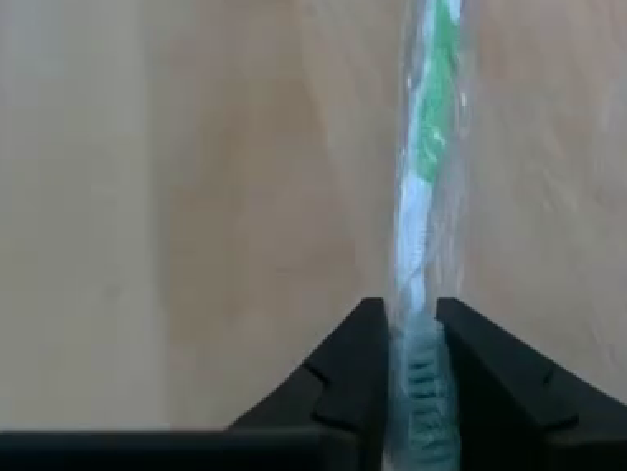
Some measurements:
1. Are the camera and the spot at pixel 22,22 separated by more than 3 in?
yes
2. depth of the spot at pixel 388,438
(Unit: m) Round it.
0.09
